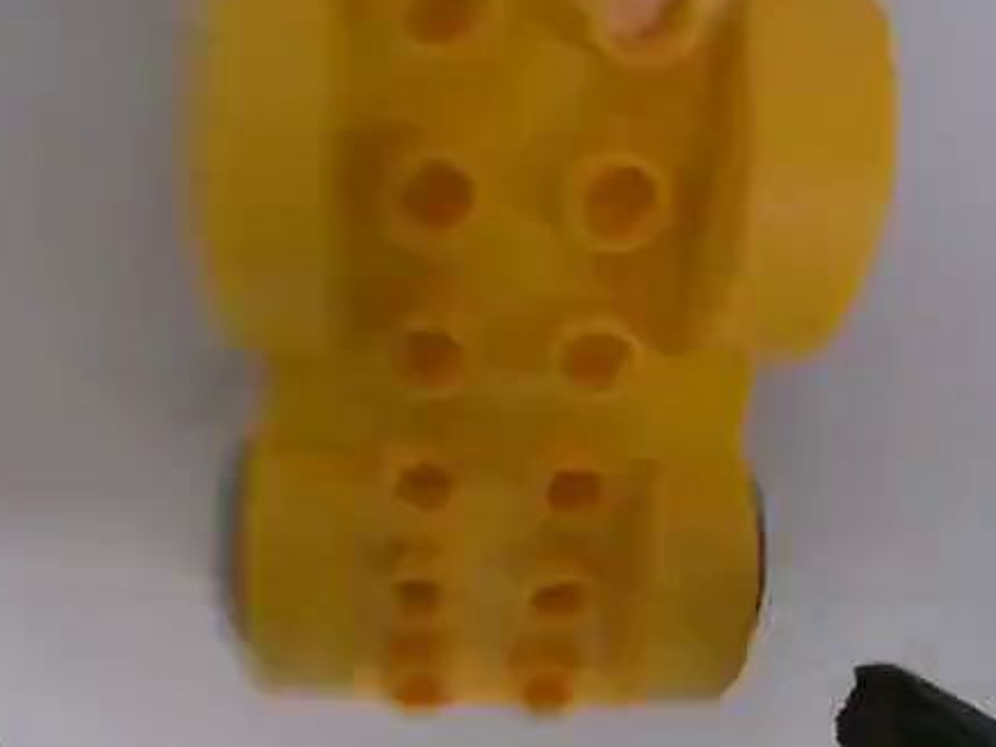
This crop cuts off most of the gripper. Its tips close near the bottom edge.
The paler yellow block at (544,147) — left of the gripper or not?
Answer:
no
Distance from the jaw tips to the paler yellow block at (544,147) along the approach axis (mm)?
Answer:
12 millimeters
